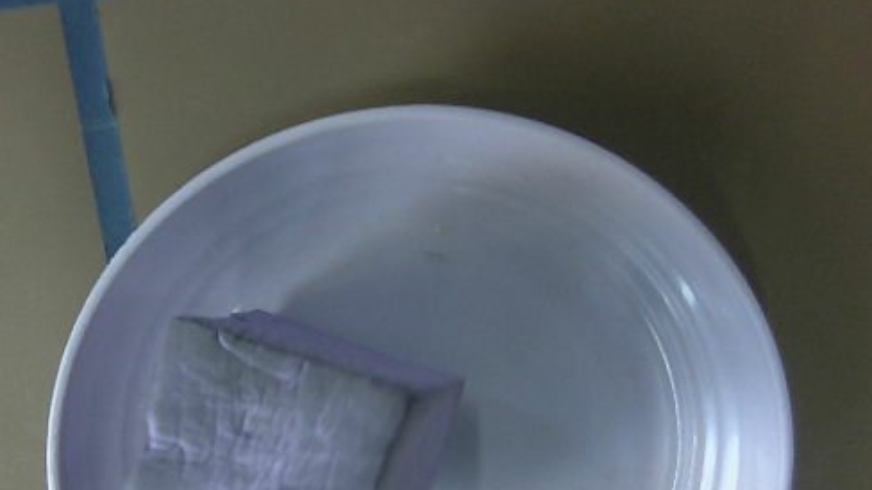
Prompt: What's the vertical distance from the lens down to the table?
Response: About 236 mm.

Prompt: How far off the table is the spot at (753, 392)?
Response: About 20 mm.

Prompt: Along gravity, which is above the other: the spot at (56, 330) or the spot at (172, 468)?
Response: The spot at (172, 468).

